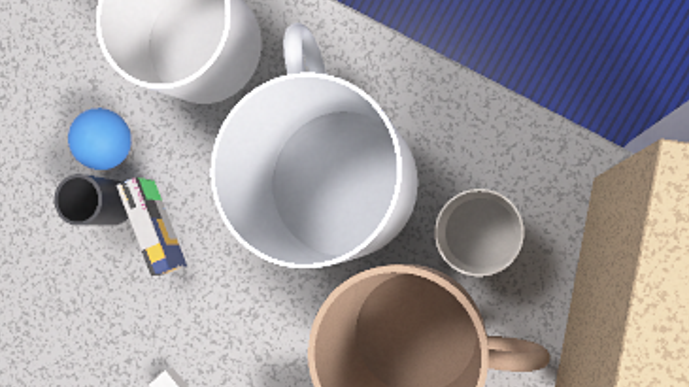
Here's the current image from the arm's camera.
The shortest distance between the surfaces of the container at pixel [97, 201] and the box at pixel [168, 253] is 0.004 m.
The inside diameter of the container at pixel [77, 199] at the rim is 0.027 m.
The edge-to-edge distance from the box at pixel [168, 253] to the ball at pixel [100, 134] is 0.015 m.
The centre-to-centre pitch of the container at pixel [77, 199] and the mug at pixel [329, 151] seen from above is 0.157 m.
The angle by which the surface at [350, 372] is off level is 87°.
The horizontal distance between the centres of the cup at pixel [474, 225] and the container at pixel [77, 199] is 0.243 m.
